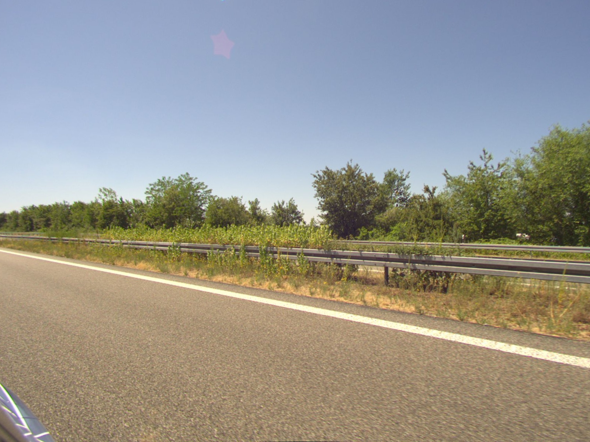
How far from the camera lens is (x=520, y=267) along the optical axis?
6393mm

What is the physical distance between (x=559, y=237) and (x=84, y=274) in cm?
2756

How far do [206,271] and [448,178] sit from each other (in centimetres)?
2479

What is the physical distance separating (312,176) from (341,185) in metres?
3.82

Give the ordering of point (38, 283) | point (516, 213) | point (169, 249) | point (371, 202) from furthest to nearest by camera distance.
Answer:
point (371, 202) > point (516, 213) > point (169, 249) > point (38, 283)

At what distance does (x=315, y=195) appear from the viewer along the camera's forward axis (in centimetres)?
3742

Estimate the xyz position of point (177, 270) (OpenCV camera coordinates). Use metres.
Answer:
(-3.61, 1.49, 11.41)

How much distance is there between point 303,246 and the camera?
10.1 metres

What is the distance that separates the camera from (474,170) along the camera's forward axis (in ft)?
90.0

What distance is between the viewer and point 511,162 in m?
26.2

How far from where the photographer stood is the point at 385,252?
8255mm

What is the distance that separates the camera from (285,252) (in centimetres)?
1019

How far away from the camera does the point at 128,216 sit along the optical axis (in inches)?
2805

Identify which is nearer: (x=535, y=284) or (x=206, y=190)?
(x=535, y=284)

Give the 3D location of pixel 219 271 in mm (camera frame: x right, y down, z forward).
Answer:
(-2185, 1414, 10740)

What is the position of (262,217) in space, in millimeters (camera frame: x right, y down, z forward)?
(-4614, -543, 52644)

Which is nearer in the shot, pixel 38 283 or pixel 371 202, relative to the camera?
pixel 38 283

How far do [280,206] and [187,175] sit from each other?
64.7 ft

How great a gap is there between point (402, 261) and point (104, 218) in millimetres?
75782

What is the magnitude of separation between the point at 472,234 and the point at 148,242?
82.8 ft

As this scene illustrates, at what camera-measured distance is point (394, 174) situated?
3911 cm

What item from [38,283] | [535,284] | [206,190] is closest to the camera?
[535,284]

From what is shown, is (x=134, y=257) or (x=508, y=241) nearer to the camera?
(x=134, y=257)
